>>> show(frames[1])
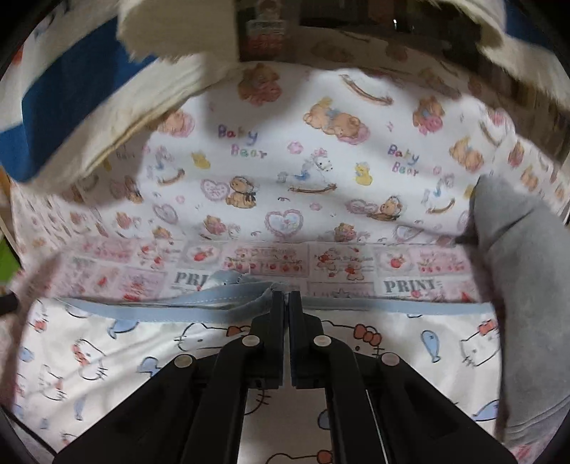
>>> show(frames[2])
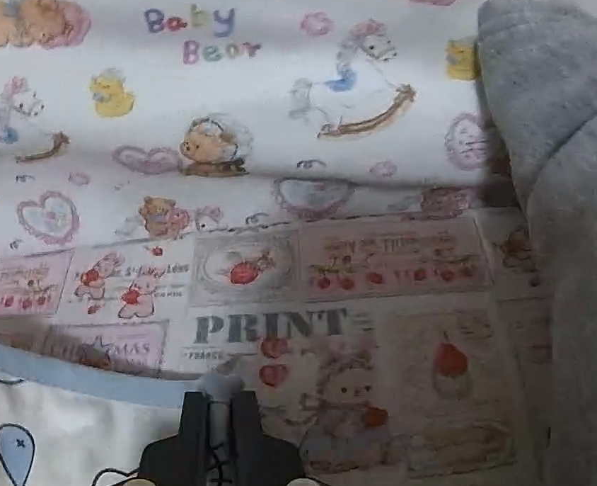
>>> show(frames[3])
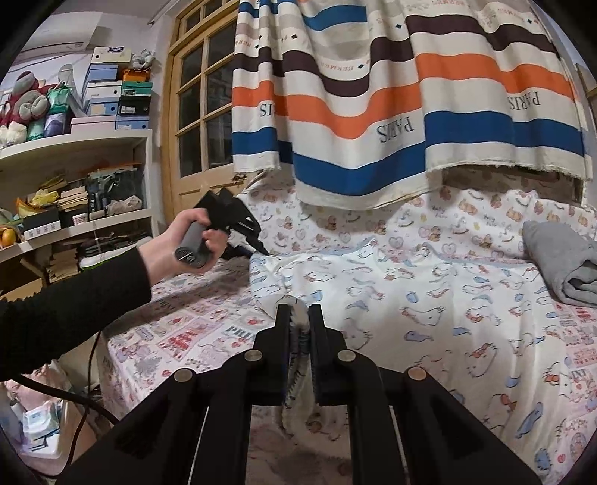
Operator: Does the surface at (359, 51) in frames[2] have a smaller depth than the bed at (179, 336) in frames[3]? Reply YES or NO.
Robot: YES
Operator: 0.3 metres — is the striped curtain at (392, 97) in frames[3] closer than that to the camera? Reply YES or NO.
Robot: NO
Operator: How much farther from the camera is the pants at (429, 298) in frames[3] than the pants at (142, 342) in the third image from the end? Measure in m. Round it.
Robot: 0.13 metres
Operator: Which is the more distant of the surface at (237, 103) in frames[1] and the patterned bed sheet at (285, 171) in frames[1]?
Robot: the patterned bed sheet at (285, 171) in frames[1]
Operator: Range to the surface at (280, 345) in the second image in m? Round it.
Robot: 0.14 metres
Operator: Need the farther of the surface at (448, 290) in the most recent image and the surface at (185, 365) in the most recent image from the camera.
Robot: the surface at (448, 290) in the most recent image
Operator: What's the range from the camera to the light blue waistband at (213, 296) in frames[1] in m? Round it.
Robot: 0.14 metres
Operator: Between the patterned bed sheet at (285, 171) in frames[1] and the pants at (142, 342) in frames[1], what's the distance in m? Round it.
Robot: 0.16 metres
